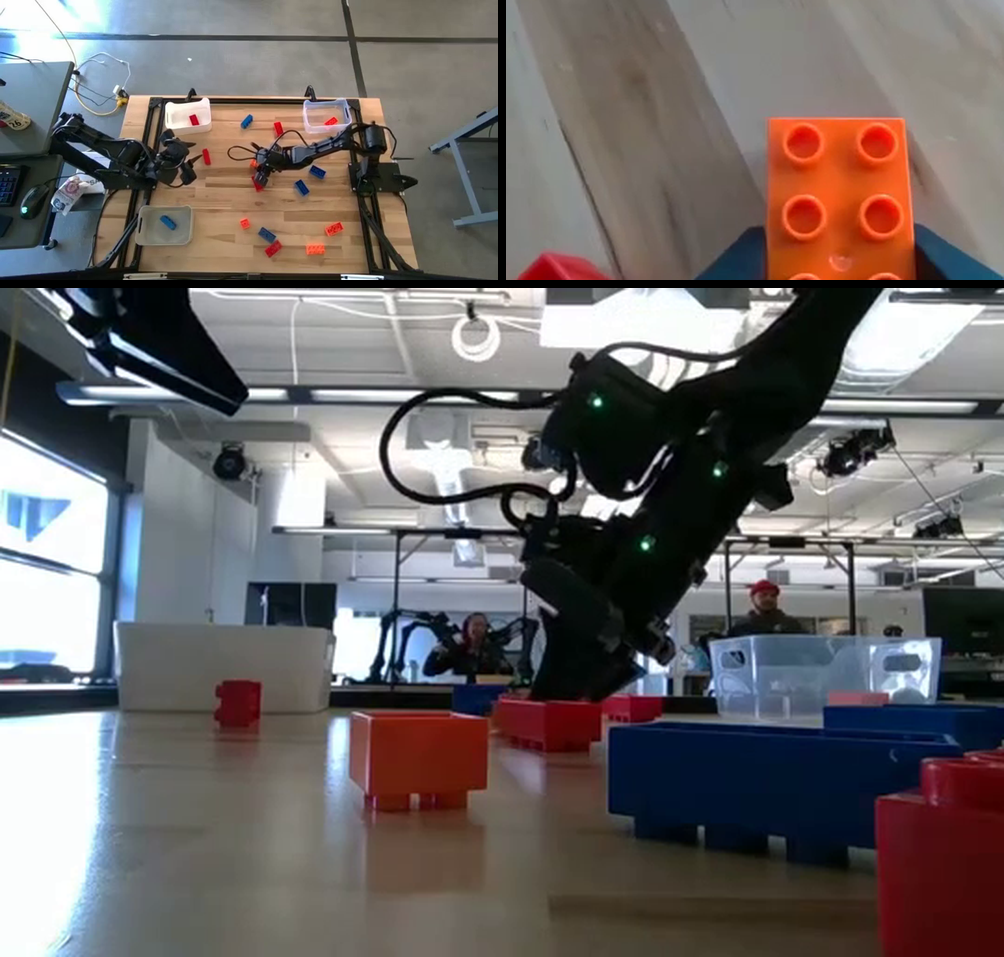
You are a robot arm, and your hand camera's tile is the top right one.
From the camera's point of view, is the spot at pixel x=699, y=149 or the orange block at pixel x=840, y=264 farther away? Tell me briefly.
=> Probably the spot at pixel x=699, y=149.
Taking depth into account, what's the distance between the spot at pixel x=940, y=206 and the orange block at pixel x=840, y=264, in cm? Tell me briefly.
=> Estimated: 4.0 cm.
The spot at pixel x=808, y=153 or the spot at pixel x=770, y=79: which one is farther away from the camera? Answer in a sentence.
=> That's the spot at pixel x=770, y=79.
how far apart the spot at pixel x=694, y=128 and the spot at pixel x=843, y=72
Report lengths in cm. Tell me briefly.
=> Close to 4.5 cm.
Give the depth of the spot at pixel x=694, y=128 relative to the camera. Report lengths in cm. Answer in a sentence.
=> It's 12.7 cm away.
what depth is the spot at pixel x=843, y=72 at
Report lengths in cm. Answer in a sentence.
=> The depth is 12.6 cm.
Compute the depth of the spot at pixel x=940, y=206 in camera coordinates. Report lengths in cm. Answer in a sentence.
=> Its depth is about 11.1 cm.
